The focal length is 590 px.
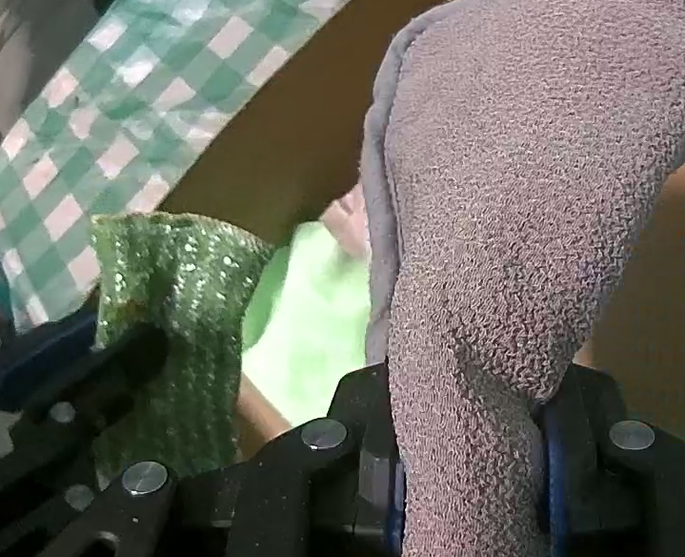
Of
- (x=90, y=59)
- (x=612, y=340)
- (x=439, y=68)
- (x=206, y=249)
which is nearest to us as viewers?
(x=439, y=68)

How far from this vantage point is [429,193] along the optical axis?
11.4 centimetres

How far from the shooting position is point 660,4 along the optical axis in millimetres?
94

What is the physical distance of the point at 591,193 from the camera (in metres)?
0.089

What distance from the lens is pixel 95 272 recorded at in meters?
0.420

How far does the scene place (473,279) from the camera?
0.301 feet

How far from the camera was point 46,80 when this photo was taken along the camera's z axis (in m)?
1.146

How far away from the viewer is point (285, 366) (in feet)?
1.064

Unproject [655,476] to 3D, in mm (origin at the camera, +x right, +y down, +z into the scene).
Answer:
(40, 29, 68)

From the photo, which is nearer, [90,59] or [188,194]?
[188,194]

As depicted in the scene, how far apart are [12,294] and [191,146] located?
19.9 centimetres

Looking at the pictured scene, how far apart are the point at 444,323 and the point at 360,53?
22.6 cm

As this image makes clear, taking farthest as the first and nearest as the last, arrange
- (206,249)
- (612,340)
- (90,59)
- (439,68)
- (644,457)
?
(90,59)
(612,340)
(206,249)
(439,68)
(644,457)

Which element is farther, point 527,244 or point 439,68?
point 439,68

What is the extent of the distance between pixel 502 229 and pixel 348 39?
0.695ft

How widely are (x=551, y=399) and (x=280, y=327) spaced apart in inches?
9.82

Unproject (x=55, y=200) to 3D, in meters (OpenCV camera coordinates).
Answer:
(-0.247, -0.054, 0.456)

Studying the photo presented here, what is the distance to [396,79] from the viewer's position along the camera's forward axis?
0.169 m

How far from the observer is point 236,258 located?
7.06 inches

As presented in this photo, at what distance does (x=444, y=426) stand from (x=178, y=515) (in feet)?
0.136

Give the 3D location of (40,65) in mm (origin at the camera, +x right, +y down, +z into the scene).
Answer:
(-726, -442, 1176)

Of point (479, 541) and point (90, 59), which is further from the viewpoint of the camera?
point (90, 59)

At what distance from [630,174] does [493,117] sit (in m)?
0.031
